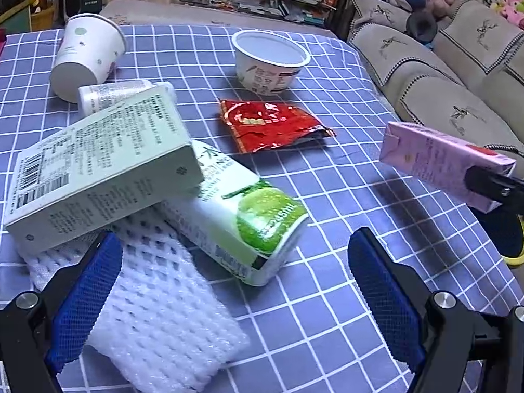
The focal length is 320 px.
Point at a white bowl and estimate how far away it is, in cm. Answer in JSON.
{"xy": [271, 66], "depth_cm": 32.7}
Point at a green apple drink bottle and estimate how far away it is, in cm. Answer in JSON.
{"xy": [239, 219], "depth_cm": 16.8}
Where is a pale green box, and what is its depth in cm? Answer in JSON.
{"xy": [104, 172], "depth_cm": 15.2}
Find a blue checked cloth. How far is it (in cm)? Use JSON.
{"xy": [312, 380], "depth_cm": 14.7}
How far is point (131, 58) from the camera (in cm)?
37.2
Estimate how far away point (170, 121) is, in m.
0.175
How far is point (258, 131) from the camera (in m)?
0.287
